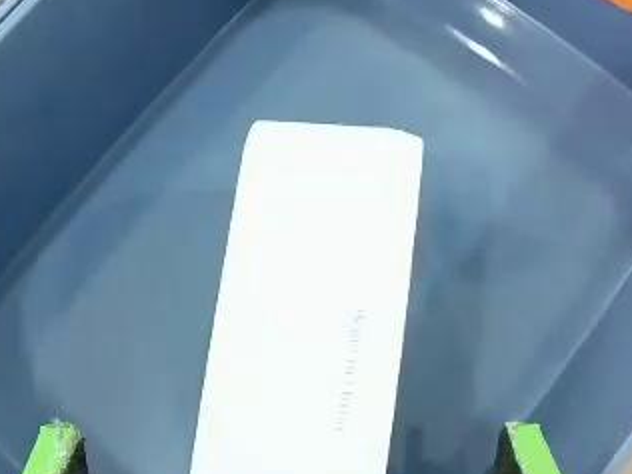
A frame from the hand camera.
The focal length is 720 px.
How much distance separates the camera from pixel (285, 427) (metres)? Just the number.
0.173
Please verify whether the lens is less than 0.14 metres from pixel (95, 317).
No.
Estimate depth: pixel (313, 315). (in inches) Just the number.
7.1
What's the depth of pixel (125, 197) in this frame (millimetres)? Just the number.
271
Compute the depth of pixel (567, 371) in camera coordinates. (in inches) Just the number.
9.7
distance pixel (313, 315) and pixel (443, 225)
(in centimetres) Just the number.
10.0
